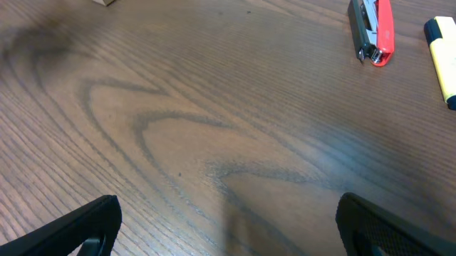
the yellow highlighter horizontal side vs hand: right
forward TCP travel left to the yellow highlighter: 19.3 centimeters
